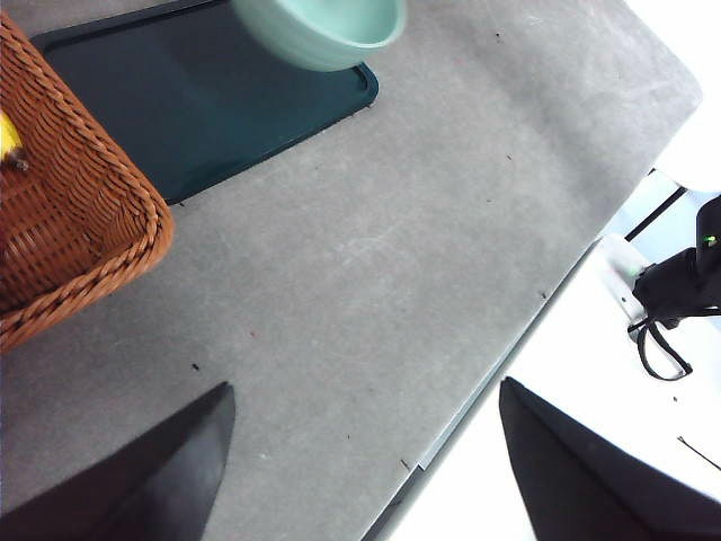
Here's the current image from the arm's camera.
- Swiping the long yellow banana seen at x=11, y=145 away from the gripper: left or right, from the camera's view?
a. right b. left
- b
- Measuring sideways from the basket seen at x=86, y=224, which edge of the frame, right or left, could a ruler reach in the shortest distance?
a. left b. right
- a
- Hit the basket seen at x=86, y=224 from its left side, as seen in the image: would it move toward the picture's middle?
a. no b. yes
- b
- If you had to point to where the long yellow banana seen at x=11, y=145 isn't, would you point left or right of centre?
a. left b. right
- b
